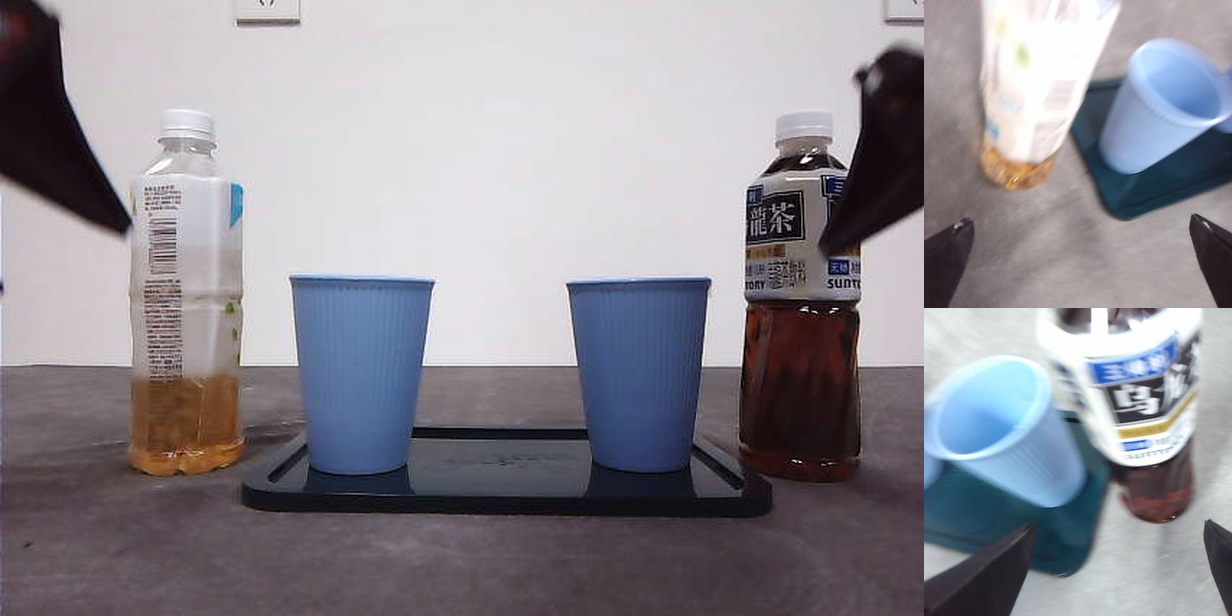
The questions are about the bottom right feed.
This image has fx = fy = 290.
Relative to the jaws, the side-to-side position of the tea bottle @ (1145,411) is 1.0 centimeters right.
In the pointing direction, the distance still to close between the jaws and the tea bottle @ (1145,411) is 1.6 centimeters.
